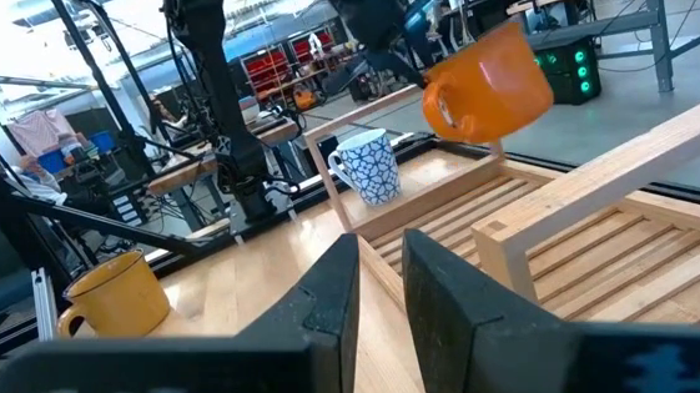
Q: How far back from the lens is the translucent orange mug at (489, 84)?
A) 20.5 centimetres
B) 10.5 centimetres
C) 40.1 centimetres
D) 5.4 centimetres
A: C
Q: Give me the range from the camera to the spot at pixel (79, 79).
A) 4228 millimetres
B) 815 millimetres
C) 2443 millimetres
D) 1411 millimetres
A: A
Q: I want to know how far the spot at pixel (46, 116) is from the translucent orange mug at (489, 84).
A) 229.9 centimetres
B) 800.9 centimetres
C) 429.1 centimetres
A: C
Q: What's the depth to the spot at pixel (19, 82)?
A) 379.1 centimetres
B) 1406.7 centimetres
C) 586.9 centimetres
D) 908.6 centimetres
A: A
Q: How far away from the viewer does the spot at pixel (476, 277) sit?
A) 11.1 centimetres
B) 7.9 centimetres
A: B
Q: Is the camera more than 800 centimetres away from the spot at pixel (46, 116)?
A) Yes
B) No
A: B
